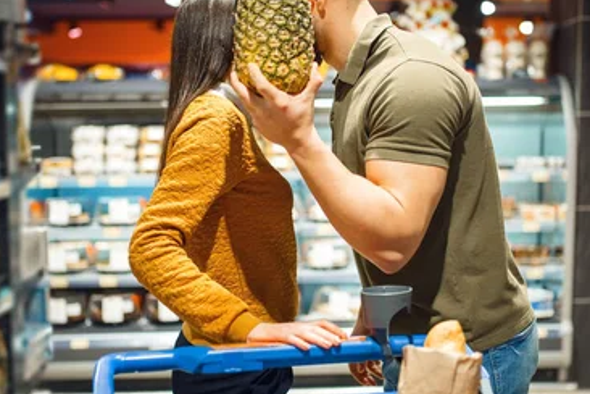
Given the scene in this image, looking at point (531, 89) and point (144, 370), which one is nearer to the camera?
point (144, 370)

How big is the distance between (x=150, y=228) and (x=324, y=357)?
14.8 inches

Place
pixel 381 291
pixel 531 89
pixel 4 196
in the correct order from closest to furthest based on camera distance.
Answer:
pixel 381 291 < pixel 4 196 < pixel 531 89

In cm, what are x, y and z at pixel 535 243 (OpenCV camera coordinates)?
(140, 27, 525)

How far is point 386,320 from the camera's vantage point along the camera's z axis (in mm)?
1248

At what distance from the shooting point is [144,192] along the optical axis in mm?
5133

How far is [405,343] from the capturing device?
4.43ft

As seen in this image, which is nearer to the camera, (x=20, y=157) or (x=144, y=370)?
(x=144, y=370)

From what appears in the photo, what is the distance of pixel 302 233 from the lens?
4.94 meters

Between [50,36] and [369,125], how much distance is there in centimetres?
1447

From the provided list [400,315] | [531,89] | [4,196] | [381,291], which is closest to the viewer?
[381,291]

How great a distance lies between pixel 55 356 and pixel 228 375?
11.7 ft

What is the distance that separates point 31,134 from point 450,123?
401cm

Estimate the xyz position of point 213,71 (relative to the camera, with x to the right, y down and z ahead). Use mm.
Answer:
(-149, -229, 1669)

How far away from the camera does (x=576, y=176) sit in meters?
4.90

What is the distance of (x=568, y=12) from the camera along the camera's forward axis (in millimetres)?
5033

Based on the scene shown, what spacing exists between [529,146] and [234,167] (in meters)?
3.92

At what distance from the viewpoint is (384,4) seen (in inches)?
494

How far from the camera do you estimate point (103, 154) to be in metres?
5.04

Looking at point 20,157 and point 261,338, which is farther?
point 20,157

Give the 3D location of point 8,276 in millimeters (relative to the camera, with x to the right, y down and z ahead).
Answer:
(-1004, 280, 3205)

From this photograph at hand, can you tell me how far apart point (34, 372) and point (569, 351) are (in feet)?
9.55

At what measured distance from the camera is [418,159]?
4.44 feet
